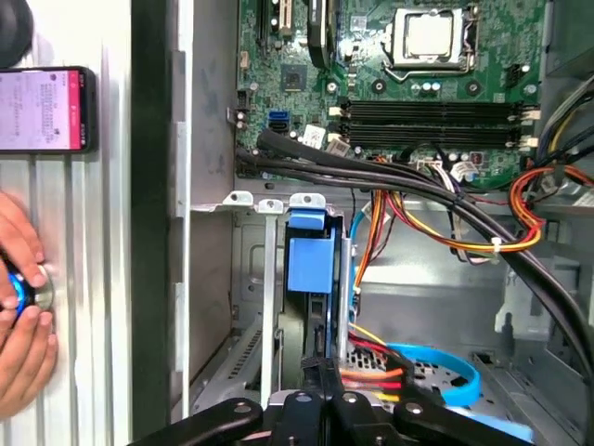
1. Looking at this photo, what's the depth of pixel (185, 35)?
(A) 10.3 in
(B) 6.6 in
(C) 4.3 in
B
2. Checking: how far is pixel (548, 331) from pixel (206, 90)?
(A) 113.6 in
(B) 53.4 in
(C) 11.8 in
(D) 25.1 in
C
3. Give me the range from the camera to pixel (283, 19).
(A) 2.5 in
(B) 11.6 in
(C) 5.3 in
B
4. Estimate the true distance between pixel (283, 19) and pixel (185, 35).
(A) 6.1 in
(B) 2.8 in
A
